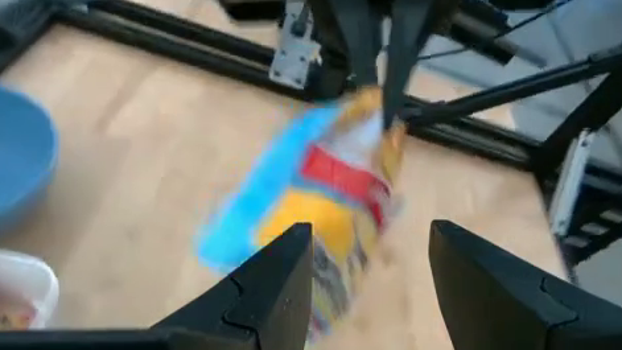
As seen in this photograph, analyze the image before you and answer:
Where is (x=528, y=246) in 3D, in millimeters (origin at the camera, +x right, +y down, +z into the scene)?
(292, 96, 563)

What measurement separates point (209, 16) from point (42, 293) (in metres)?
0.486

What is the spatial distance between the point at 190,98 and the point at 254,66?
10.4cm

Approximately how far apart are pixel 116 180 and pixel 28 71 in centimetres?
18.1

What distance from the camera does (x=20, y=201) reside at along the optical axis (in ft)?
1.084

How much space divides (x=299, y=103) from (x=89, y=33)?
0.945 feet

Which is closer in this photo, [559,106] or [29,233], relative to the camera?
[29,233]

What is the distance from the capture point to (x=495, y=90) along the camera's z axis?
576 millimetres

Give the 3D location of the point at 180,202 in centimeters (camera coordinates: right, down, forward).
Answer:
(-13.4, 2.8, 44.8)

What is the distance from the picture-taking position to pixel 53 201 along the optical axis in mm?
408

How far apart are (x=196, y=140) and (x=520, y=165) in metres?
0.492

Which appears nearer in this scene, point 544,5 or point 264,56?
point 544,5

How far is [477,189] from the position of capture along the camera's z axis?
60.6cm

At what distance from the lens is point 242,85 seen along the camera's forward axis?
1.934 feet

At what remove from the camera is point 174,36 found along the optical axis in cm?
60.4

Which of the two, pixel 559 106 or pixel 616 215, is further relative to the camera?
pixel 559 106

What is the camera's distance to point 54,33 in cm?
54.1

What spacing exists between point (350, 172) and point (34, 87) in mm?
453

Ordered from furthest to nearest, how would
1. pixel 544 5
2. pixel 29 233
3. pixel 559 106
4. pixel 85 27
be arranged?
pixel 559 106
pixel 85 27
pixel 29 233
pixel 544 5

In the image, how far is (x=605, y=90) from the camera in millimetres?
548

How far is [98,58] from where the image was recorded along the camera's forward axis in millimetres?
538

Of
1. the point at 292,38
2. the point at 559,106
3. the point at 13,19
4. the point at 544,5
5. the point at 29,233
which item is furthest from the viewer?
the point at 559,106

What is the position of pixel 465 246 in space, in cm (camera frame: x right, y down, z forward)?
(3.2, 1.5, 8.7)
